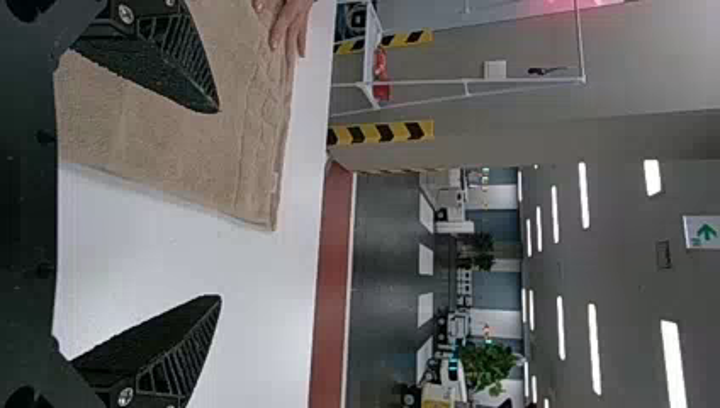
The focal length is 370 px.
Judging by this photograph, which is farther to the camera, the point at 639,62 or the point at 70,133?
the point at 639,62

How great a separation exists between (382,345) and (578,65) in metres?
3.401

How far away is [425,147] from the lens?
246.1 centimetres

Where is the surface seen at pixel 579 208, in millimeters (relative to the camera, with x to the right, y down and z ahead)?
(3703, 101, 6330)

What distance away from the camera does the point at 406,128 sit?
2.279 meters

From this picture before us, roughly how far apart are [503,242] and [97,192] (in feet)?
49.502

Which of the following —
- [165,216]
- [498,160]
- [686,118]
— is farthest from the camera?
[498,160]

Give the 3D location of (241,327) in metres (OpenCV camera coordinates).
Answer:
(-0.143, 0.145, 0.427)

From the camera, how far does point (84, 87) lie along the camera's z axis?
252 mm

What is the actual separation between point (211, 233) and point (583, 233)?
6.874m

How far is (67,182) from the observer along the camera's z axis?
248 mm

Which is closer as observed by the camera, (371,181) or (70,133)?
(70,133)

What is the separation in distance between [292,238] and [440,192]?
27.685ft

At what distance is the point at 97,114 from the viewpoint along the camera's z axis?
0.857 feet

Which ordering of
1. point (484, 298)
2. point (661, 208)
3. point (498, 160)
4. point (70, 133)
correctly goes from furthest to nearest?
point (484, 298), point (661, 208), point (498, 160), point (70, 133)

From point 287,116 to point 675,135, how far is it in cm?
248.3

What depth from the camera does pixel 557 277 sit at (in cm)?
807.1

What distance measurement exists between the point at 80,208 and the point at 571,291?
793.5 cm

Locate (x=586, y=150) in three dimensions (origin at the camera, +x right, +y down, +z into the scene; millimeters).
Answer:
(1457, -342, 2412)

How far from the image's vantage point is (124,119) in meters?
0.281

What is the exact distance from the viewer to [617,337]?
4627mm

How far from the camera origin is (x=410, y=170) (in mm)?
3017

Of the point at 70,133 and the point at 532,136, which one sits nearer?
the point at 70,133
